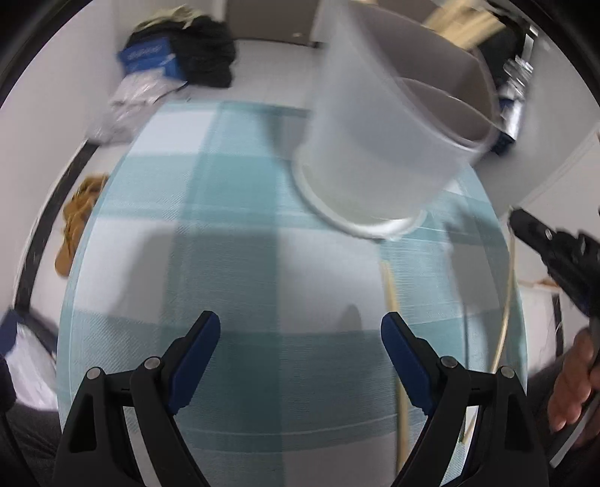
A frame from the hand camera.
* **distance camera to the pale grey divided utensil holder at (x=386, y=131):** 9.2 cm
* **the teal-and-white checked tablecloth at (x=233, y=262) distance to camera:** 15.1 cm
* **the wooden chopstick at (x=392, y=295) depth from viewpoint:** 16.5 cm
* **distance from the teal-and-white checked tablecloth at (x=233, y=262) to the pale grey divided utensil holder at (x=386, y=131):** 12.2 cm
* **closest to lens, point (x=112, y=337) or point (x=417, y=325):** point (x=112, y=337)
